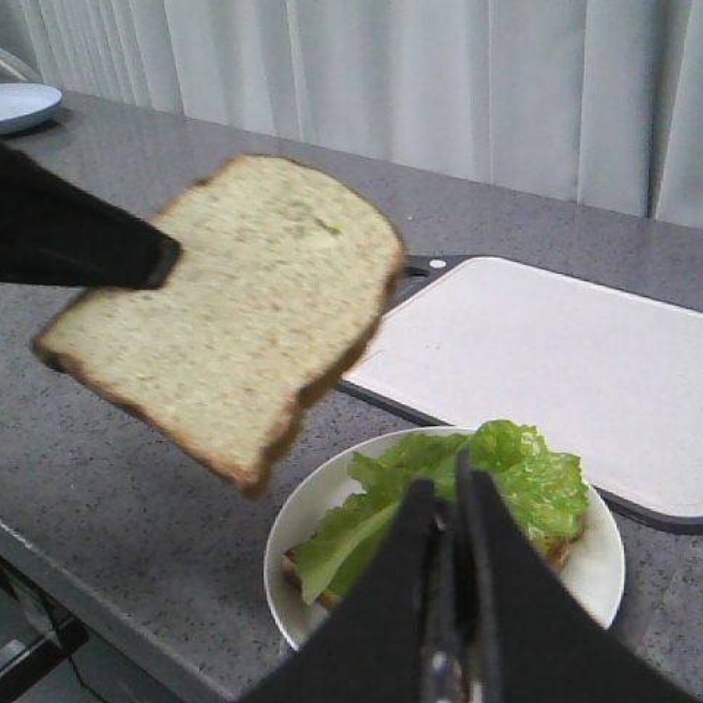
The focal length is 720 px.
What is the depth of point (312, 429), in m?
0.488
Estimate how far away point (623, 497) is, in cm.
42.1
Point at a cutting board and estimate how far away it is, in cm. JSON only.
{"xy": [668, 396], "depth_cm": 50.4}
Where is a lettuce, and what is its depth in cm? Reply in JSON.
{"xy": [538, 479], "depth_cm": 38.5}
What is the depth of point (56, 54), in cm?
128.2
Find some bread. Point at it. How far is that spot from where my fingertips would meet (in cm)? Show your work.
Where the fingertips would meet: at (456, 532), depth ≈ 11.7 cm
Bread: at (274, 296), depth ≈ 29.3 cm
Ahead = object depth - fingertip depth = 29.3 - 11.7 = 17.6 cm
Right of the fingertips ≈ -6.9 cm
Down from the fingertips ≈ -4.7 cm
Distance = sqrt(ahead^2 + right^2 + down^2) = sqrt(17.6^2 + (-6.9)^2 + (-4.7)^2) = 19.5 cm
